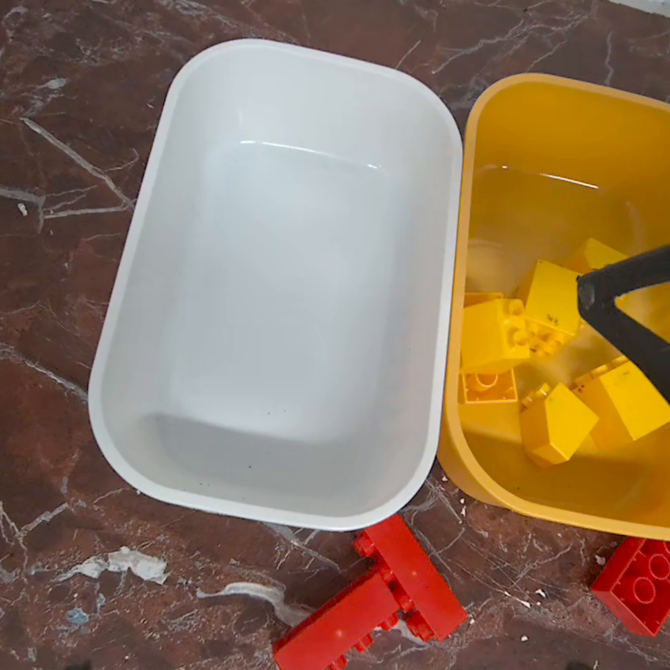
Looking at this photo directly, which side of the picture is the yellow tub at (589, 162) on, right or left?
right
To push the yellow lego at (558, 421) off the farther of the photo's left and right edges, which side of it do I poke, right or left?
right
